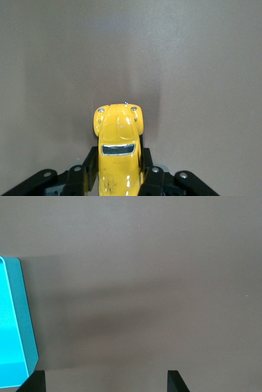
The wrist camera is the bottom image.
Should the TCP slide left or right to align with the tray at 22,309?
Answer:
My answer: left.
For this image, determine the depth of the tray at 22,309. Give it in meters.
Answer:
0.521 m or so.
